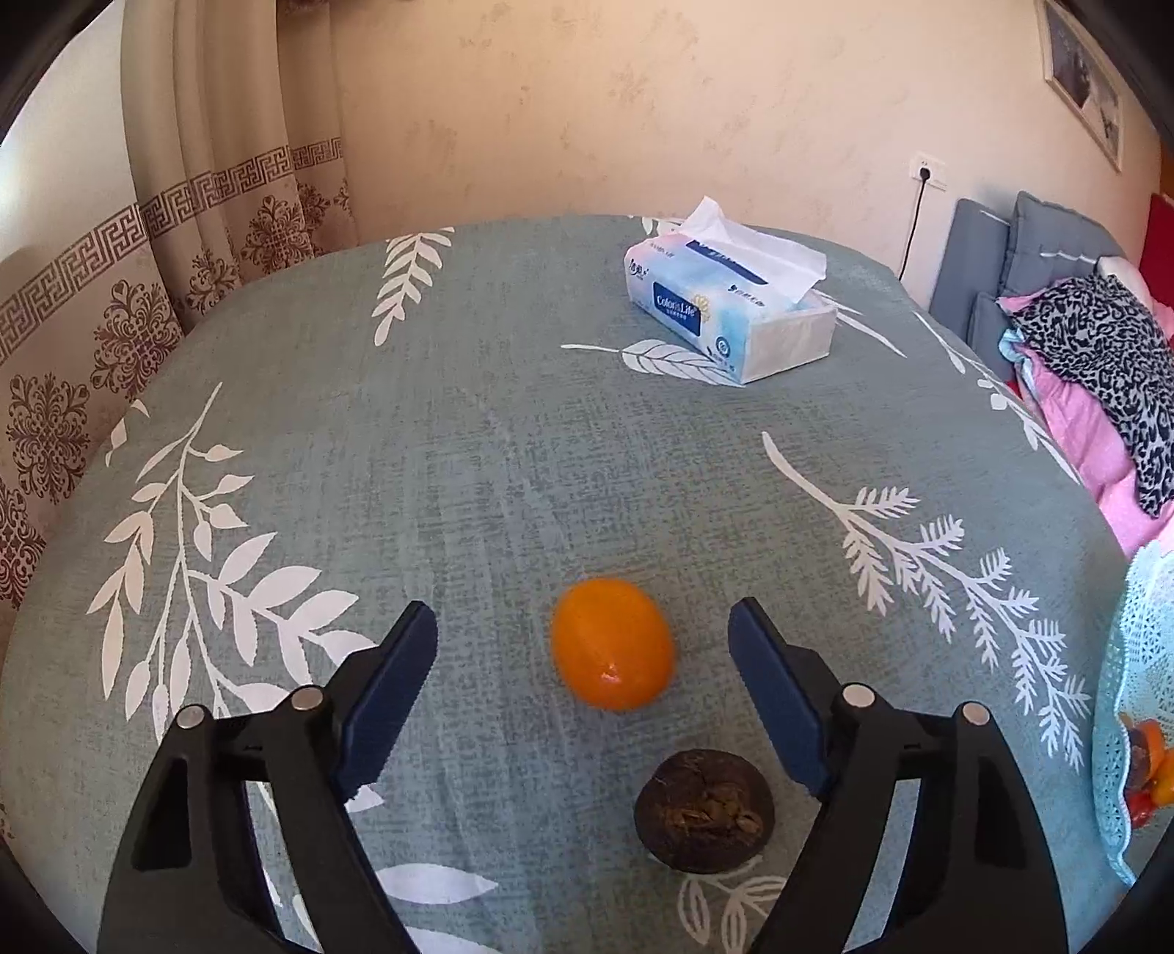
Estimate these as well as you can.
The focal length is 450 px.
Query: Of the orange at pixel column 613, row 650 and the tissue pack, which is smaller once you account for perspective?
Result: the orange
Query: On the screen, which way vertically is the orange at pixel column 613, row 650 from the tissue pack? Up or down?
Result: down
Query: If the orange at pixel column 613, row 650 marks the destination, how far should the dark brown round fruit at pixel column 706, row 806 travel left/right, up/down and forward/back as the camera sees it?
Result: 0.025 m left, then 0.040 m up, then 0.027 m forward
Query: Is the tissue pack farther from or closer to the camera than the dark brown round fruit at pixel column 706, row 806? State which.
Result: farther
